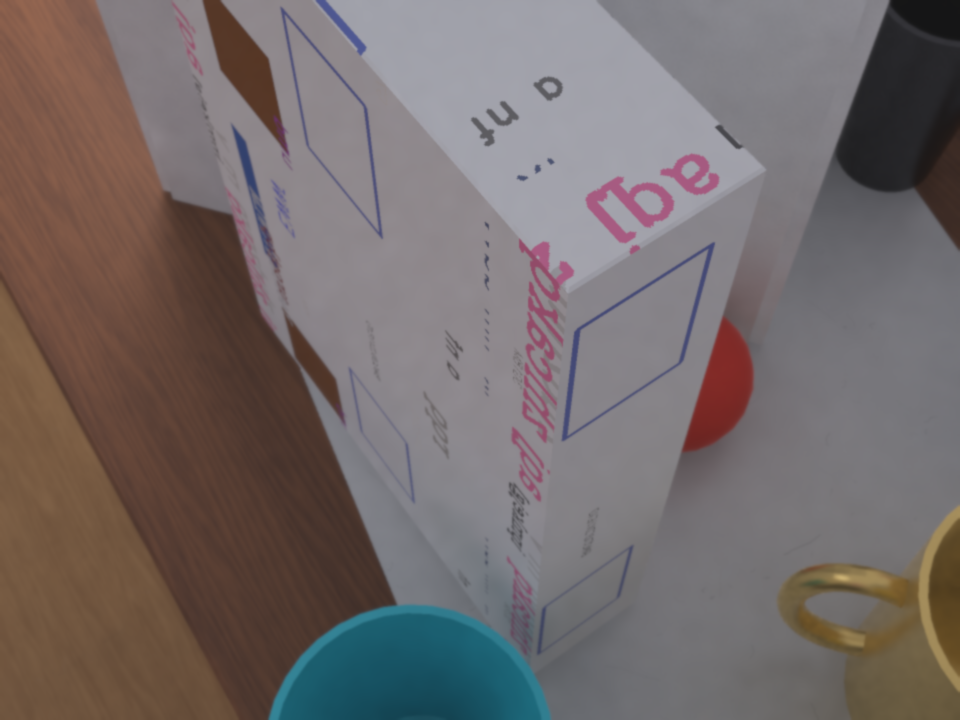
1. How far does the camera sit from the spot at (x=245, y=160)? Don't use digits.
forty-six centimetres
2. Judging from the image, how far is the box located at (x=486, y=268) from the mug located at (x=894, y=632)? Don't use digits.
twenty-three centimetres
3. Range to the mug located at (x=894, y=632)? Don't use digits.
forty-five centimetres
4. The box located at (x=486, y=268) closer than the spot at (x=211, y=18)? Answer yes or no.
yes
